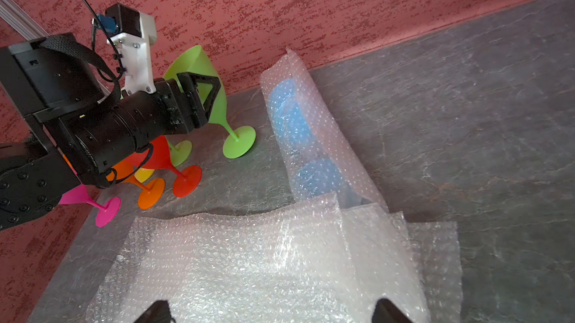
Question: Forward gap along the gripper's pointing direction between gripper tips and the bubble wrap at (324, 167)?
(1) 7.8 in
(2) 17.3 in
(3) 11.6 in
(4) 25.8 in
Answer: (1) 7.8 in

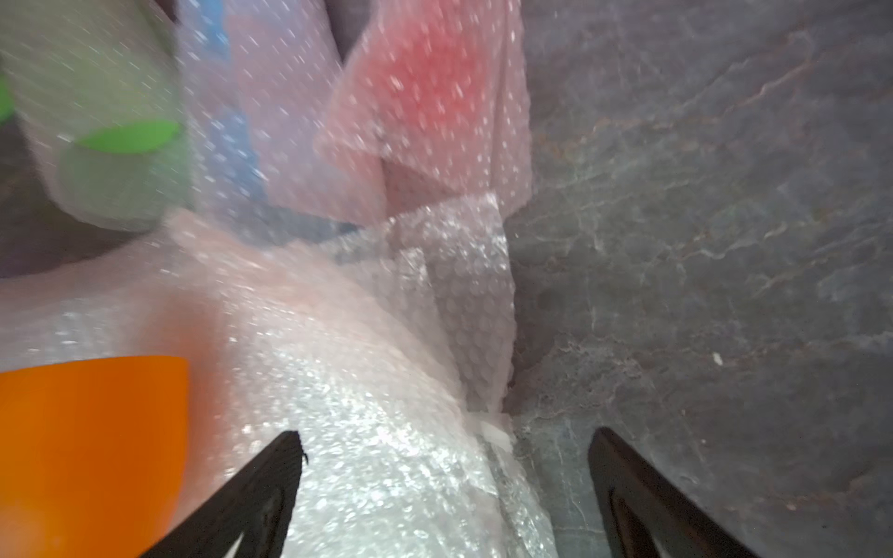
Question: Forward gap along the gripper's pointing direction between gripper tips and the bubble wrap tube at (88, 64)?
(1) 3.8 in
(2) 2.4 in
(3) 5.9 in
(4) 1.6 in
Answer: (3) 5.9 in

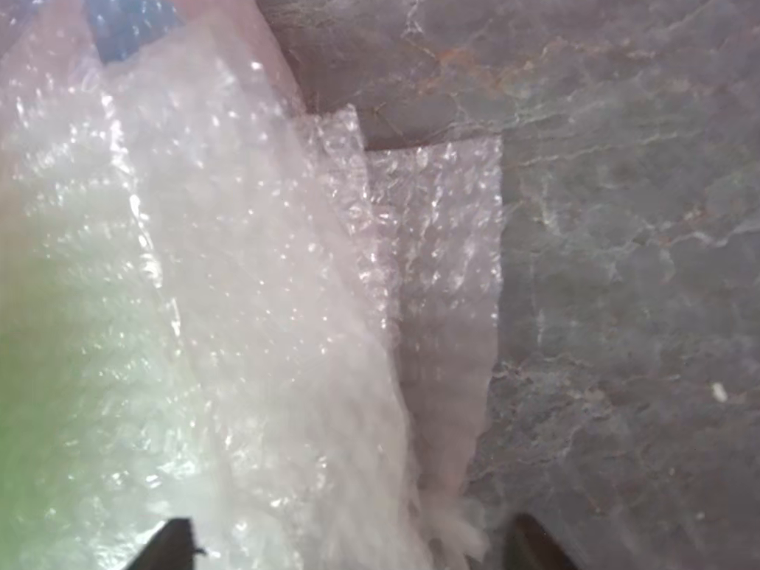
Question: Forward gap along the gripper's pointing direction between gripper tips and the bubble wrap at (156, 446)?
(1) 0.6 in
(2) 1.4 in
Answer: (2) 1.4 in

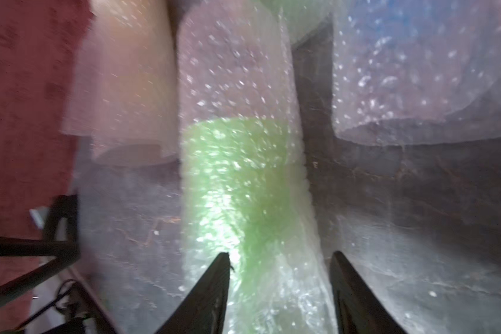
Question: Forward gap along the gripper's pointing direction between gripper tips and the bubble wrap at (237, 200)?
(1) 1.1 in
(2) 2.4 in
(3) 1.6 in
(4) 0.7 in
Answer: (3) 1.6 in

